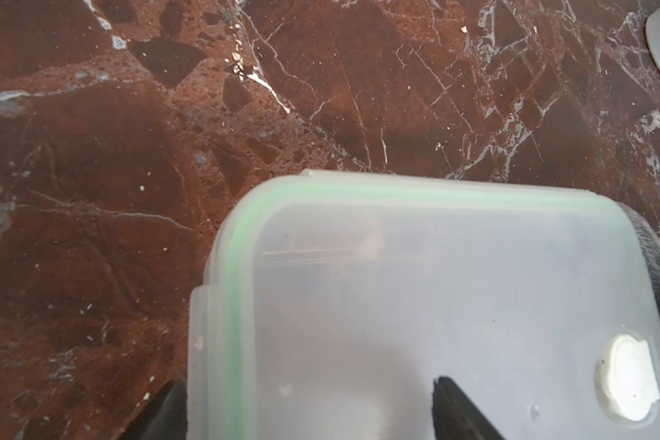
Looking through the camera, the lid is about 10.1 cm away.
Measured left/right from the fingertips, the lid sits 2.0 cm right.
In the eye-in-hand camera, the up/down gap between the gripper's aim and the lid is 2.2 cm up.
